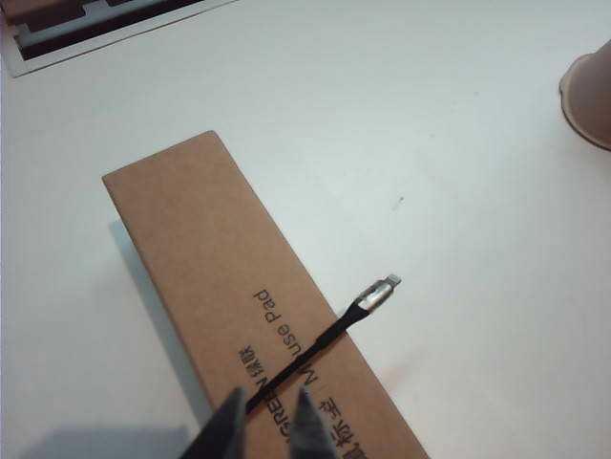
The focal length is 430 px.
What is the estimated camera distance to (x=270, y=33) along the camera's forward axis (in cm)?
38.5

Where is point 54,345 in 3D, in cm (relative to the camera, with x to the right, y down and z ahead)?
(-14.9, 6.6, 25.1)

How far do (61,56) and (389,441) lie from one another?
382mm

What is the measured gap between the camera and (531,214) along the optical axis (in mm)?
305

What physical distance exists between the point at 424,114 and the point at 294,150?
11.0cm

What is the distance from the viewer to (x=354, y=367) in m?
0.187

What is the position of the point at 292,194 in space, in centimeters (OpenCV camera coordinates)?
(-1.5, -2.6, 30.6)

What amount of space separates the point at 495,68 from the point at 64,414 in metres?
0.400

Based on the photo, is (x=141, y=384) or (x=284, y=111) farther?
(x=284, y=111)

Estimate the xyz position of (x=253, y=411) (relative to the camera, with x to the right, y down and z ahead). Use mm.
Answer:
(-25, 74, 177)

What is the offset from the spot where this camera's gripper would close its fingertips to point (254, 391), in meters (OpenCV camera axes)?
(-0.015, 0.029, 0.086)

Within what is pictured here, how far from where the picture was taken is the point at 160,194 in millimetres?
226

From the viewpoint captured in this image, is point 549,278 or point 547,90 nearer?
point 549,278

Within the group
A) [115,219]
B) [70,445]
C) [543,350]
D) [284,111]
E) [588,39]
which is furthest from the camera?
[588,39]

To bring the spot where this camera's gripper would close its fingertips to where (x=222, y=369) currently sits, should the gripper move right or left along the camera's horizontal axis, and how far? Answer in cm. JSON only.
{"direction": "left", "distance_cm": 2.9}

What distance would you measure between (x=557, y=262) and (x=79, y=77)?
384 mm

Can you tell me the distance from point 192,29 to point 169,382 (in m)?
0.298

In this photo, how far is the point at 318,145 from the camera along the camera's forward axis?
12.92 inches

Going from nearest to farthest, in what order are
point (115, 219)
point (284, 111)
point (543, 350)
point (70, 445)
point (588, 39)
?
1. point (70, 445)
2. point (543, 350)
3. point (115, 219)
4. point (284, 111)
5. point (588, 39)

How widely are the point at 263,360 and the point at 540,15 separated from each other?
41.4 centimetres

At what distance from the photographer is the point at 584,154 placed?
332 mm

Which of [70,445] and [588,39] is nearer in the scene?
[70,445]

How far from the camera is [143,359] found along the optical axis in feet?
0.819

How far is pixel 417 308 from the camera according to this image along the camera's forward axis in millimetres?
270

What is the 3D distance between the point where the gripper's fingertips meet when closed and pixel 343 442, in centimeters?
9.3

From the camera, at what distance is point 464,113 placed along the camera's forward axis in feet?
1.141

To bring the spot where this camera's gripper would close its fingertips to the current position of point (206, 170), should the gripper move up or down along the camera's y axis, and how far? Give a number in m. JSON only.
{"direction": "up", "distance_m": 0.070}
